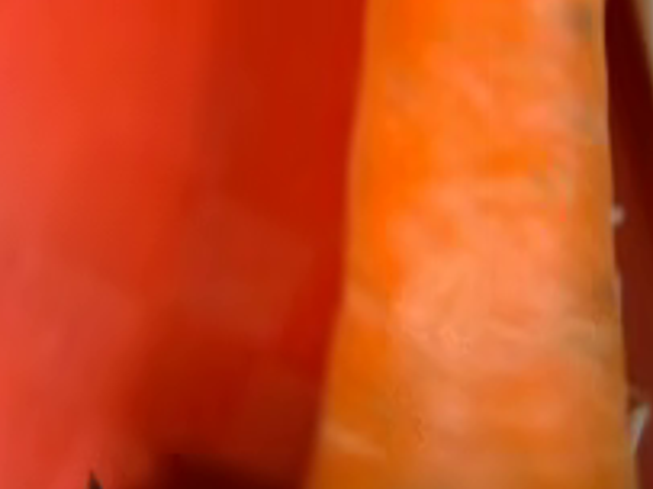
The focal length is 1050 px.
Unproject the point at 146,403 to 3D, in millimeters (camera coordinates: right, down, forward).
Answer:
(-18, 16, 105)

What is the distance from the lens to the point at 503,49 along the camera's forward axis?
85mm

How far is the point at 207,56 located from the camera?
0.101m

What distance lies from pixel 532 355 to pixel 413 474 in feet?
0.045

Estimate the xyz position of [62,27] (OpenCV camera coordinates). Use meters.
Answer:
(-0.025, -0.021, 0.099)

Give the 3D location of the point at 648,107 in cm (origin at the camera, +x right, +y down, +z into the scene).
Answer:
(3.2, -1.4, 10.2)

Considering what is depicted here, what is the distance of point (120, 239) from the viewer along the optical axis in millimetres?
102

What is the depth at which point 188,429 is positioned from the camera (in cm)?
10.6

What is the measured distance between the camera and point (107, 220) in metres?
0.102

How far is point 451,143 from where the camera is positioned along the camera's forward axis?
0.085 meters

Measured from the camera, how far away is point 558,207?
0.085 meters

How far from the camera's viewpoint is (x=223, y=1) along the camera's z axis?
0.100 m

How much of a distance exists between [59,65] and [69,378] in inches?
1.19

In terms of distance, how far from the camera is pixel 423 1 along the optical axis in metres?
0.086

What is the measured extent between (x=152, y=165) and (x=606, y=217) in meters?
0.043

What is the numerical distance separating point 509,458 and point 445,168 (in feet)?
0.078

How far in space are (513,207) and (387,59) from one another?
0.016m
